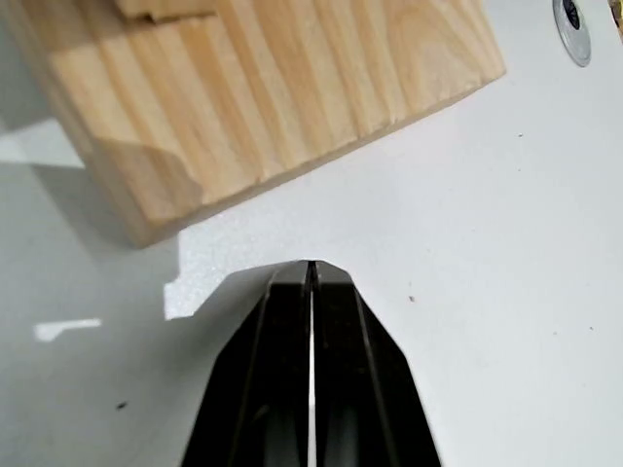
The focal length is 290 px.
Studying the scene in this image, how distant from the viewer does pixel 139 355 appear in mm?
83

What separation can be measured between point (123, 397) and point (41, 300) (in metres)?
0.03

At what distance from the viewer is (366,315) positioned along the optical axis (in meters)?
0.08

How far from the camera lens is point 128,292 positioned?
0.270ft

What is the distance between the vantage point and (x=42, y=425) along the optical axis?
0.07m

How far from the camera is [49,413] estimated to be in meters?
0.07

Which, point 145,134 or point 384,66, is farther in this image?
point 384,66

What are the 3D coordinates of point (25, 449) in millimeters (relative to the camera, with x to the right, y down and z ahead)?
(-70, 49, 70)

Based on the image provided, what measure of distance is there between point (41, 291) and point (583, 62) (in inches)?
13.52

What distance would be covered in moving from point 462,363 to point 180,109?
14.9 centimetres

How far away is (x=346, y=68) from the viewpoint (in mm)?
97

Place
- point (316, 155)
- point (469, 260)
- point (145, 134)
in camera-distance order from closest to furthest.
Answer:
point (145, 134) < point (316, 155) < point (469, 260)

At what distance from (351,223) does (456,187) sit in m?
0.06

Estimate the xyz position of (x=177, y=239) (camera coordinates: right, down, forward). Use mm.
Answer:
(-40, -3, 89)

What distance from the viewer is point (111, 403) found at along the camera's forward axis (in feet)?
0.26

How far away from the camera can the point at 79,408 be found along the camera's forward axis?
0.248 feet

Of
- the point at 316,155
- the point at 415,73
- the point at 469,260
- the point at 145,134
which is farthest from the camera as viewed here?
the point at 469,260

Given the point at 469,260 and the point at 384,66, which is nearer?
the point at 384,66

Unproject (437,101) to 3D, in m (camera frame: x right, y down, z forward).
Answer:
(0.049, -0.058, 0.116)

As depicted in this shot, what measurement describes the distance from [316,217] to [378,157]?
4.1 cm

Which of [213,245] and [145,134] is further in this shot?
[213,245]

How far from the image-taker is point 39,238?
0.243 ft
